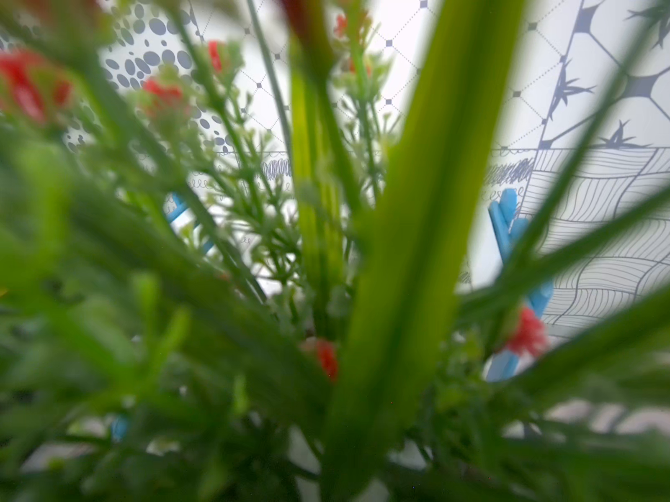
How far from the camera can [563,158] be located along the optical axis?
0.33m

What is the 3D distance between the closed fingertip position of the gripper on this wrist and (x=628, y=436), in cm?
7.2

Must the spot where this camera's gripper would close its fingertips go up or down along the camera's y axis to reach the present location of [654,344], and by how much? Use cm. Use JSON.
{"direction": "up", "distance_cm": 3.4}

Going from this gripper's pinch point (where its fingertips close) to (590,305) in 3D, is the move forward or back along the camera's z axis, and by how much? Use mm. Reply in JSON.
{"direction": "forward", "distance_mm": 336}

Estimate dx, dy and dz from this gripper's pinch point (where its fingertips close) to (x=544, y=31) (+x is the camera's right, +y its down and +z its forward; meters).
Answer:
(0.203, -0.247, 0.176)

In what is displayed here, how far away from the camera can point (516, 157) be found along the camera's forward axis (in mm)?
339

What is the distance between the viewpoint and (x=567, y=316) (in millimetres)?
454

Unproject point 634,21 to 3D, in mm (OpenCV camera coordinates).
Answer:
(269, -192, 254)

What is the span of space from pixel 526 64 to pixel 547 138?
0.08 meters

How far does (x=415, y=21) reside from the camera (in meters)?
0.29

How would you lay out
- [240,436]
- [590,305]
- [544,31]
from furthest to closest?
[590,305] → [544,31] → [240,436]

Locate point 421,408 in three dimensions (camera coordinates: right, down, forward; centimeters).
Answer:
(2.4, 4.1, 8.1)

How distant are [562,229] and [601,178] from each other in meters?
0.07

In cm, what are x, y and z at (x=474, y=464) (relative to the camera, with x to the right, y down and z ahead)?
(3.1, 4.4, 6.4)

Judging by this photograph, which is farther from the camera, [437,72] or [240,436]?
[240,436]

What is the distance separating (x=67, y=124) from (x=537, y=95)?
1.266ft

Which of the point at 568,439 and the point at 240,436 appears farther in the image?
the point at 240,436

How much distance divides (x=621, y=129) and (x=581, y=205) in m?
0.09

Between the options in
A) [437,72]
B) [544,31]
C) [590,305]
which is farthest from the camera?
[590,305]

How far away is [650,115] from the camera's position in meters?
0.29

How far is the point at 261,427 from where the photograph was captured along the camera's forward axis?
60 millimetres

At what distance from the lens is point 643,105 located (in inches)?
11.22

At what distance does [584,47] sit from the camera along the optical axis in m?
0.27

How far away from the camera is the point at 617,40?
0.864 feet

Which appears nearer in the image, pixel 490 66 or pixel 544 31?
pixel 490 66

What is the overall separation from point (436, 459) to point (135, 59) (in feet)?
1.74
